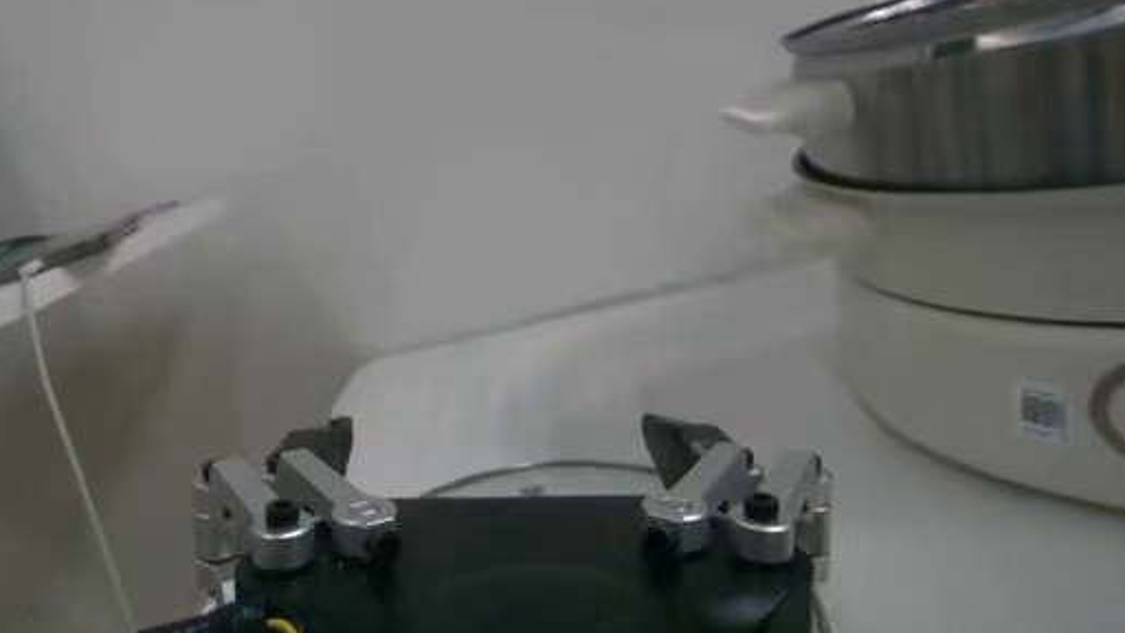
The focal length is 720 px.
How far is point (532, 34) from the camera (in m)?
0.659
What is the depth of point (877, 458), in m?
0.377
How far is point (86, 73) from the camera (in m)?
0.719
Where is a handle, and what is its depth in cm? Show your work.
Pixel: (798, 108)
Endpoints: (726, 109), (853, 109)
Apparent size = 853 - 726 = 127 px
Real size ~ 6.3 cm
Distance from the camera = focal length * real size / apparent size = 720 * 6.3 / 127 = 35.7 cm
